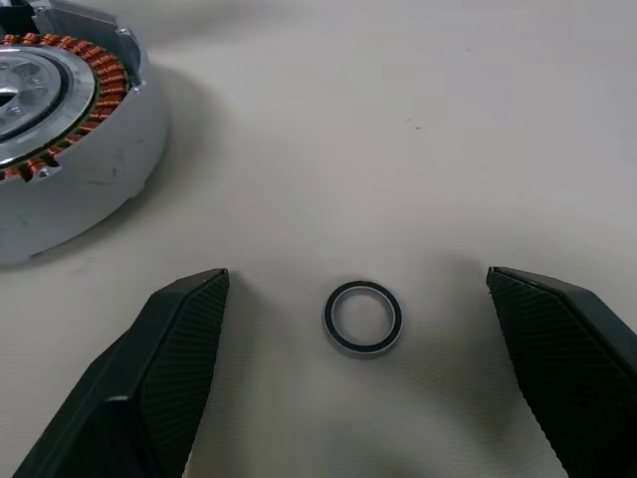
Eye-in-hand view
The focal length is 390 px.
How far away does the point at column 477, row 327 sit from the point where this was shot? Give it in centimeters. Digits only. 9.7
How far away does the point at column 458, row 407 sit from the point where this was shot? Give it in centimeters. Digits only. 8.8
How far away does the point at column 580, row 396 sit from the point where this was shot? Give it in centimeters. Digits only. 6.5
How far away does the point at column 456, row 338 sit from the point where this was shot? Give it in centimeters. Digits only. 9.6
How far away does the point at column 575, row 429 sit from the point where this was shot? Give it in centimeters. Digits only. 6.6
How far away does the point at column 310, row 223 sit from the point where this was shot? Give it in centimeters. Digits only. 11.3
